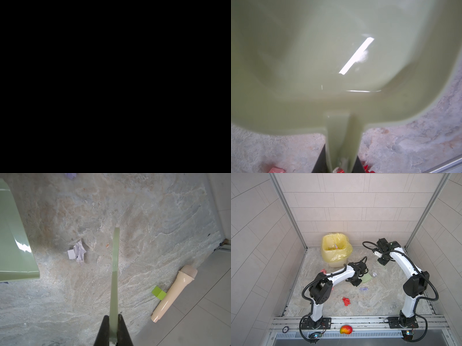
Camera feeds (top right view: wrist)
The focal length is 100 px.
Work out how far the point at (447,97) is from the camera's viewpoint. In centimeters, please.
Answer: 15.5 centimeters
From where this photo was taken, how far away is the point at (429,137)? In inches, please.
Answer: 7.0 inches
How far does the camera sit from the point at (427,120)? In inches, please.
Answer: 6.5 inches
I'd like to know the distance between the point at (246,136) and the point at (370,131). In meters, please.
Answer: 0.228 meters
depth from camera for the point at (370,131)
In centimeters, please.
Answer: 16.7 centimeters
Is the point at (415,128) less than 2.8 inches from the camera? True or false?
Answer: False
